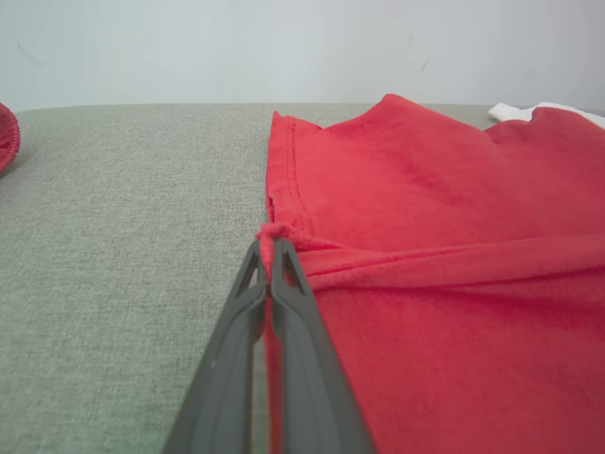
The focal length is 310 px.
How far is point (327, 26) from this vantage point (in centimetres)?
44.2

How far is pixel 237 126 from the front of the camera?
10.07 inches

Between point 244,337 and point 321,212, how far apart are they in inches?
4.39

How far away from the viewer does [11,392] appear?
0.09 m

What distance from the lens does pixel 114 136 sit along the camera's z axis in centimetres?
23.3

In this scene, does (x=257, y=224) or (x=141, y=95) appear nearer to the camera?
(x=257, y=224)

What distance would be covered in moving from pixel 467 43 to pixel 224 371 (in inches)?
22.91

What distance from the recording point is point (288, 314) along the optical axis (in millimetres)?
75

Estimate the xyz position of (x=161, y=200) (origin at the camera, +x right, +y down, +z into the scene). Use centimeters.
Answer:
(-8.3, -1.6, 17.1)

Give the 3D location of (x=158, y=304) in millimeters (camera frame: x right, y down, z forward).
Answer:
(-62, 33, 122)

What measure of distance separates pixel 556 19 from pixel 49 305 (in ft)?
2.27

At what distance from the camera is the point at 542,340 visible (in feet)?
0.42

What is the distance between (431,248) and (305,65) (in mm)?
408

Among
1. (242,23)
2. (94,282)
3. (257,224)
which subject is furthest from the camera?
(242,23)

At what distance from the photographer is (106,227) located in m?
0.15

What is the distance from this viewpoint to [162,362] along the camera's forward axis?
0.11m

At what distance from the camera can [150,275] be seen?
0.433ft

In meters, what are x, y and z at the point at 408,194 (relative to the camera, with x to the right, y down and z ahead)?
(0.063, -0.019, 0.192)

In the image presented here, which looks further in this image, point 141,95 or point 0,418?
point 141,95

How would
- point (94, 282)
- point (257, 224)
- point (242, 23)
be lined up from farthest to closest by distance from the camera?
point (242, 23), point (257, 224), point (94, 282)

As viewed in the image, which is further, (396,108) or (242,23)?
(242,23)

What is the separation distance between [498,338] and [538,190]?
117mm
